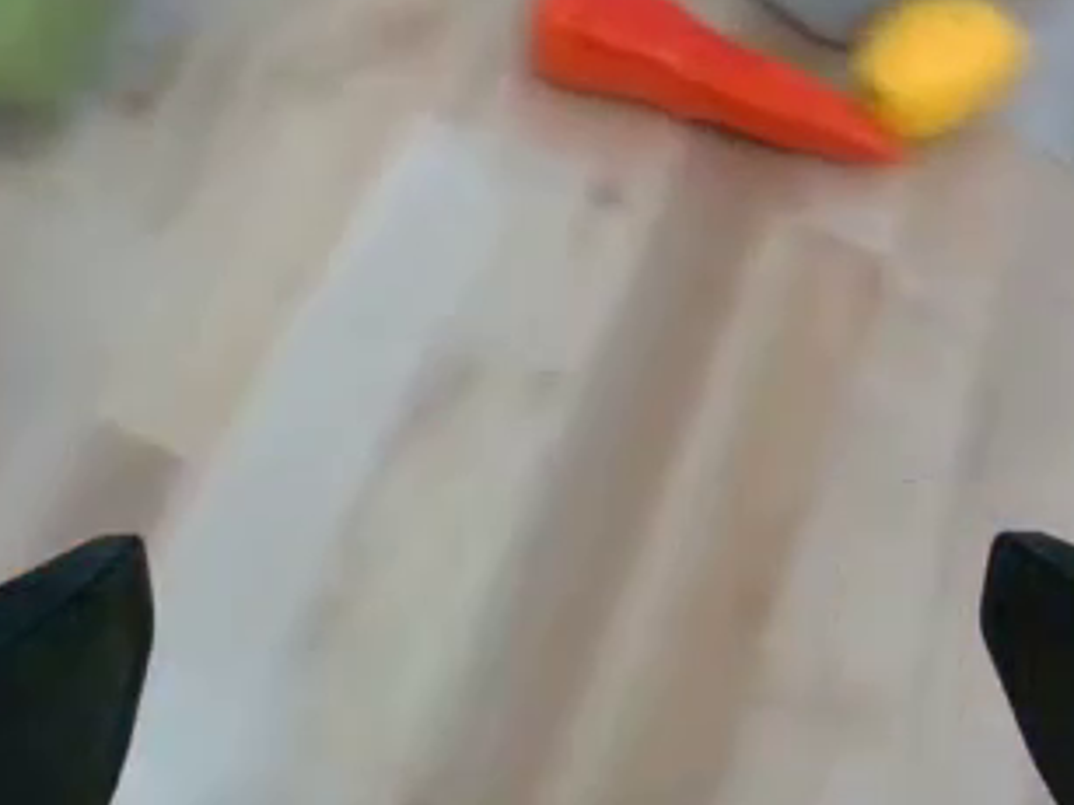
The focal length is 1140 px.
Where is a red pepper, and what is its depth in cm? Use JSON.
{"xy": [620, 47], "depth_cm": 38.2}
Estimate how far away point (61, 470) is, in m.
0.323
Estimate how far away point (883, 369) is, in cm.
38.5
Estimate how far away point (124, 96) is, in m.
0.376
